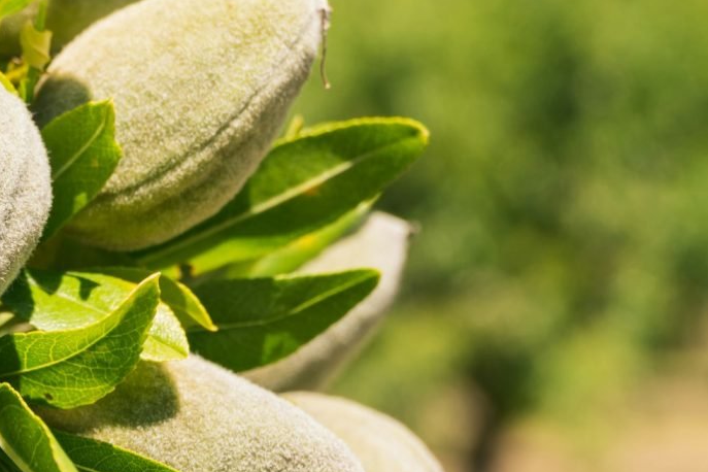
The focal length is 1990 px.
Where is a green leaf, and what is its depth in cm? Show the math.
Location: (300, 190)
Edges: (146, 265), (418, 124)
Span in the image = √((418 - 146)² + (265 - 124)²) = 306 px
Actual span ≈ 3.3 cm
Distance from the camera = focal length × actual span / span in the image = 1990 × 3.3 / 306 = 21.5 cm
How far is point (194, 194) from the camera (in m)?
0.198
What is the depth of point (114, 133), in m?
0.193
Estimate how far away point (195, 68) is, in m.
0.196
